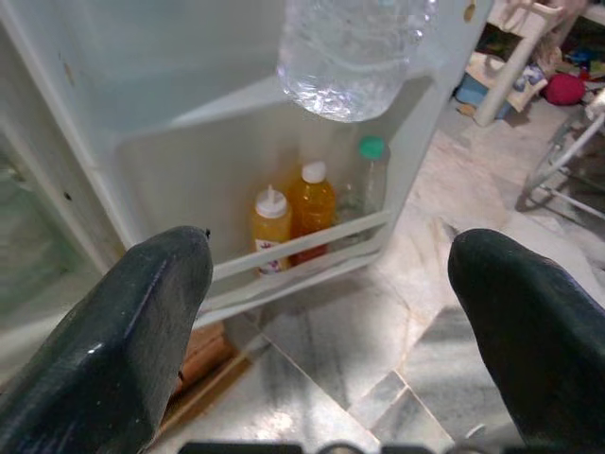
From the image, the width of the cap at (271, 203) is estimated at 4 cm.
The cap at (271, 203) lies at roughly 48 cm from the camera.
